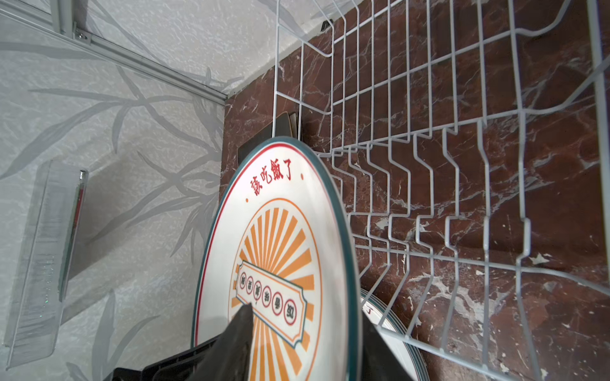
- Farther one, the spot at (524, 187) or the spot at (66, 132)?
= spot at (66, 132)
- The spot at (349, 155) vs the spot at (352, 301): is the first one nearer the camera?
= No.
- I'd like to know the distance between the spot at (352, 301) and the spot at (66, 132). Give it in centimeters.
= 74.3
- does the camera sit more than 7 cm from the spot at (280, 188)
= Yes.
